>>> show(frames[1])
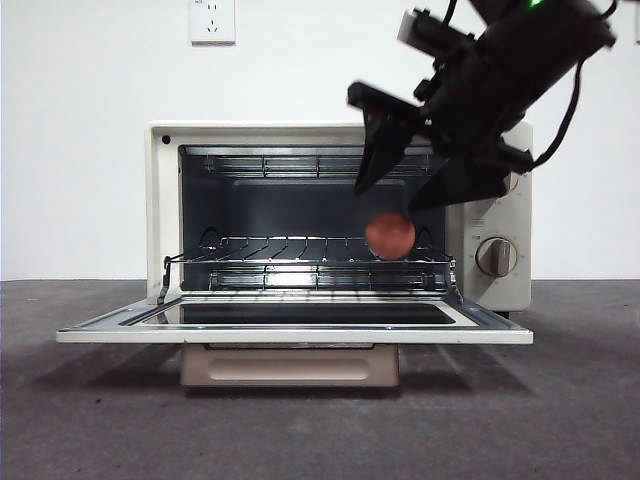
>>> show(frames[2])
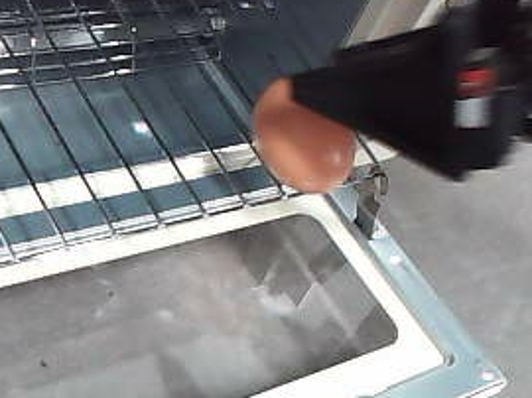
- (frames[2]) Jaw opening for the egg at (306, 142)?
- Around 3.4 centimeters, I'd say.
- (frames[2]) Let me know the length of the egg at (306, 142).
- 5.6 centimeters.
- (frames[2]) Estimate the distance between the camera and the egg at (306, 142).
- Approximately 40.9 centimeters.
